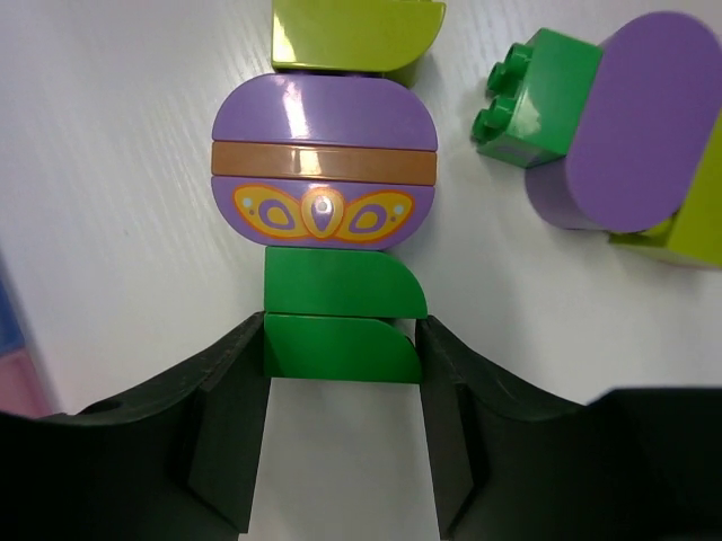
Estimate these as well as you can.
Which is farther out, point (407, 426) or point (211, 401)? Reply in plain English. That would be point (407, 426).
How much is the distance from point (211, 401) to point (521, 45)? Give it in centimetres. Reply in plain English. Approximately 12.5 centimeters.
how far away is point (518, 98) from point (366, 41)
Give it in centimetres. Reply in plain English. Around 4.6 centimeters.
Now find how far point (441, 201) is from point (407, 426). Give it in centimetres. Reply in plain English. My estimate is 8.5 centimeters.
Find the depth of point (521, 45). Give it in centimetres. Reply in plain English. 12.7 centimeters.
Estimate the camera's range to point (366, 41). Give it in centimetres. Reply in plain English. I'd estimate 12.3 centimeters.
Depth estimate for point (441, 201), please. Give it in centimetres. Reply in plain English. About 15.8 centimeters from the camera.
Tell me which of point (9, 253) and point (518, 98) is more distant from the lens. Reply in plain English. It's point (9, 253).
